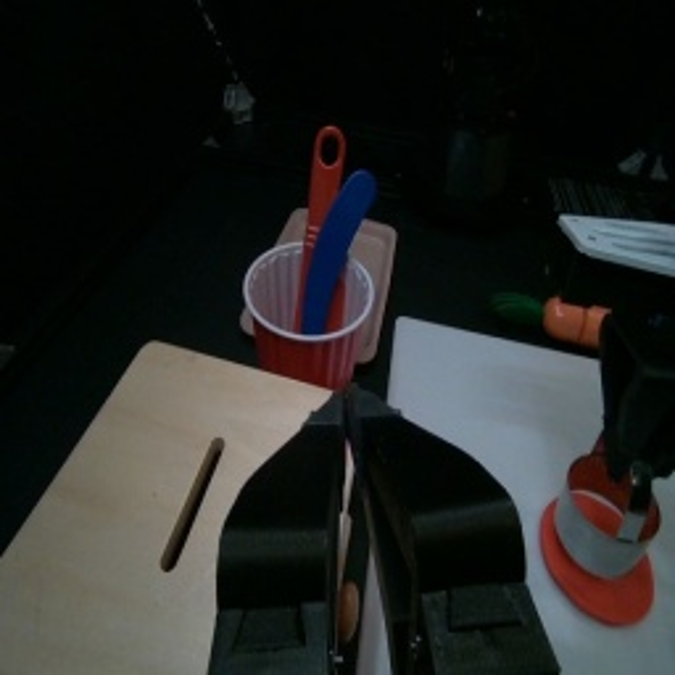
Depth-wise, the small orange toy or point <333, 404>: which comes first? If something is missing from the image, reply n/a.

Point <333, 404> is closest.

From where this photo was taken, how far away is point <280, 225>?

About 61.2 cm from the camera.

